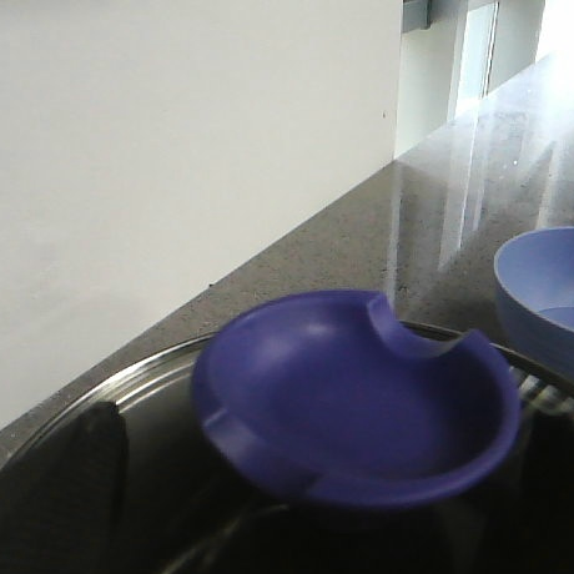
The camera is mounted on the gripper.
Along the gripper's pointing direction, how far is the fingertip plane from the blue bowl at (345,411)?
12 millimeters.

